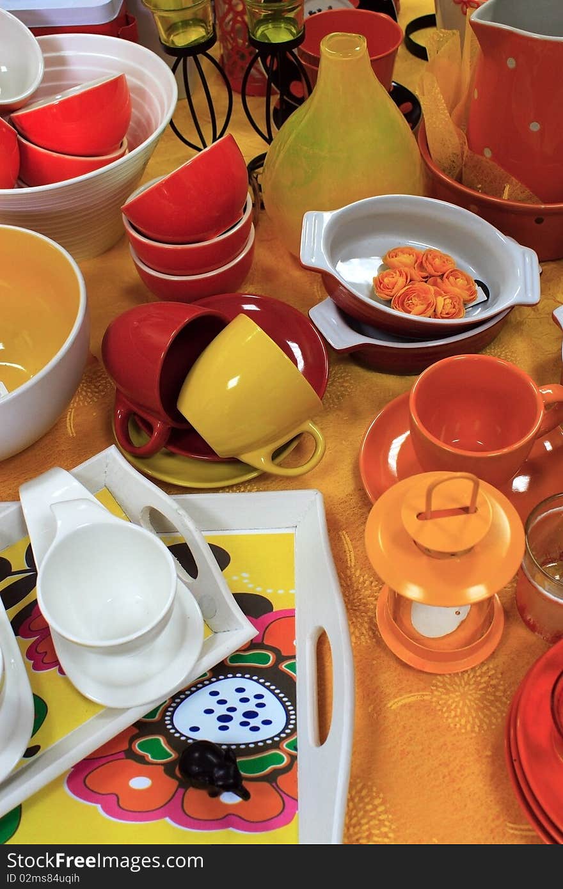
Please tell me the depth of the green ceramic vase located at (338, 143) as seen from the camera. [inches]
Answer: 41.4 inches.
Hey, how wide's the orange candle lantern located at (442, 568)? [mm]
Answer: 98 millimetres.
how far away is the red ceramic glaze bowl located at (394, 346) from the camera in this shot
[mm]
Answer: 977 millimetres.
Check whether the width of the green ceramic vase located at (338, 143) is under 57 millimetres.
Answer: No.
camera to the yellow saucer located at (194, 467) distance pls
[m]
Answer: 0.950 metres.
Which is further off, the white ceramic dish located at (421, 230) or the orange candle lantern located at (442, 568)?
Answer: The white ceramic dish.
